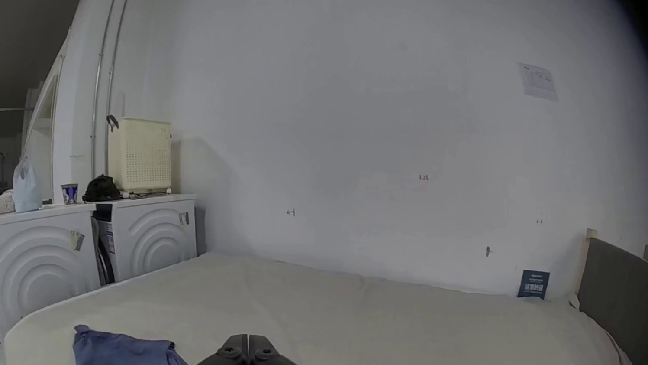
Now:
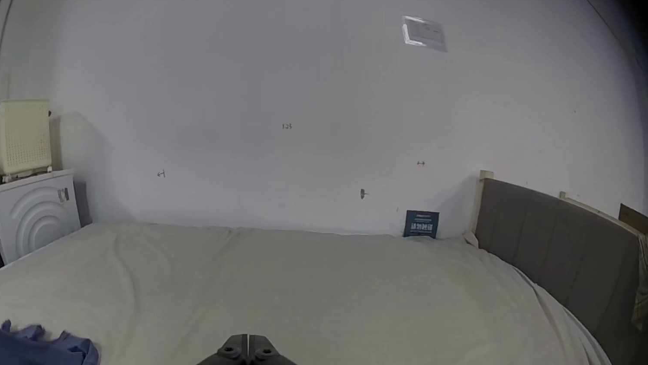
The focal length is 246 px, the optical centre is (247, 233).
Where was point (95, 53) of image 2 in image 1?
[220, 83]
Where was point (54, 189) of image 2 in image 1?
[175, 212]
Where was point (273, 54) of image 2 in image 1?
[408, 101]
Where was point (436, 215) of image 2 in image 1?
[547, 275]
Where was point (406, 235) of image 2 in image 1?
[520, 295]
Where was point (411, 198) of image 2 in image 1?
[527, 257]
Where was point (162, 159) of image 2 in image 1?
[293, 198]
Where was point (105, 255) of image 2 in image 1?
[238, 291]
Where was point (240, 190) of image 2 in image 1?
[372, 238]
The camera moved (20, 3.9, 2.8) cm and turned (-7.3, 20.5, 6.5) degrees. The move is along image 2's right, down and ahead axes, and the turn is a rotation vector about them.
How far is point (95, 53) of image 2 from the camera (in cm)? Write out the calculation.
Match in image 1: (220, 83)
Lens distortion: too large to triangulate
Depth: about 106.8 cm
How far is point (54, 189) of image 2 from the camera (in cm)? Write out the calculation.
Match in image 1: (175, 212)
Lens distortion: too large to triangulate
Depth: about 108.9 cm
